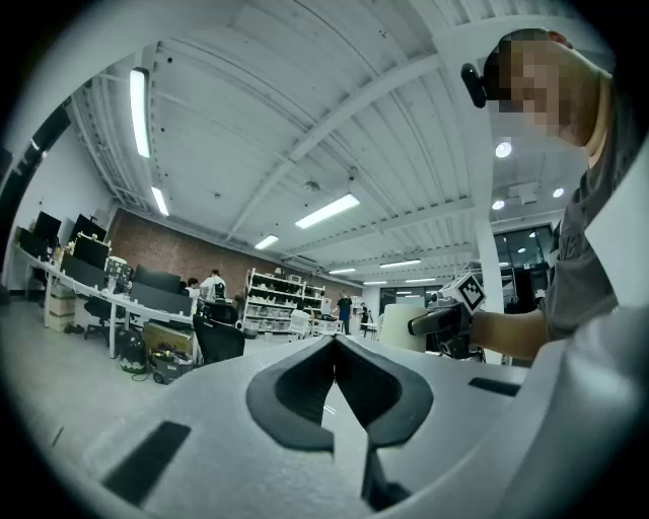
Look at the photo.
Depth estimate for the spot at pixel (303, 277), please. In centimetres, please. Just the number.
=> 517
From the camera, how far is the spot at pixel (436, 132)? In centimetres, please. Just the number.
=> 110
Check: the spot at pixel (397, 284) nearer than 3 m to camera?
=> No
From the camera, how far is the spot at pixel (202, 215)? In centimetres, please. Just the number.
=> 331
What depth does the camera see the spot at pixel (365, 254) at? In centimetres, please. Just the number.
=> 475
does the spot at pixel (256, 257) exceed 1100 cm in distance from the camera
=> No
